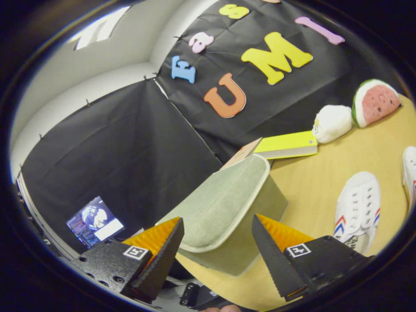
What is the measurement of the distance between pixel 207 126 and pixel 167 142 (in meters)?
0.373

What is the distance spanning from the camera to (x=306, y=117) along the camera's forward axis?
583 mm

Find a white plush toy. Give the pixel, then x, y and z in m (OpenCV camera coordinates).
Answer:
[332,123], at (0.393, -0.124, 0.299)

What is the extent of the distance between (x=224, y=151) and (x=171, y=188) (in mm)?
543

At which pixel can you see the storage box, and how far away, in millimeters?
(227, 212), 191 millimeters

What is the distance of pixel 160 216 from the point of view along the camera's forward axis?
3.189 ft

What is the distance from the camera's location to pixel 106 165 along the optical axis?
92.1cm

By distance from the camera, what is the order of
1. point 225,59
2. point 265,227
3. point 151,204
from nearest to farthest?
1. point 265,227
2. point 225,59
3. point 151,204

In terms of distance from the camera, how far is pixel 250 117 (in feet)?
2.709

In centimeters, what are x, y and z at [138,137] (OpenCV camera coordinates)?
(-60.0, -18.6, 107.7)

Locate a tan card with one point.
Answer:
[242, 156]

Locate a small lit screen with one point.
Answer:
[95,221]

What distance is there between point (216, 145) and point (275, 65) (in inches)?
32.48

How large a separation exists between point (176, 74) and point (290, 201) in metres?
1.371

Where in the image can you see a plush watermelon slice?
(376, 102)

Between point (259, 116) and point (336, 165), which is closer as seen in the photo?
point (336, 165)

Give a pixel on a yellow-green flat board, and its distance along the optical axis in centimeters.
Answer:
(288,144), 47.4 centimeters

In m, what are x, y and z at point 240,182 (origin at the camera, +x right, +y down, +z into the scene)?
(0.054, 0.052, 0.226)

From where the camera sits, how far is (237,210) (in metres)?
0.196

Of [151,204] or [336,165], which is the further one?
[151,204]

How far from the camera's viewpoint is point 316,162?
33.8cm

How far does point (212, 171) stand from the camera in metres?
1.163

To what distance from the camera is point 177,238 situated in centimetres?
10.6
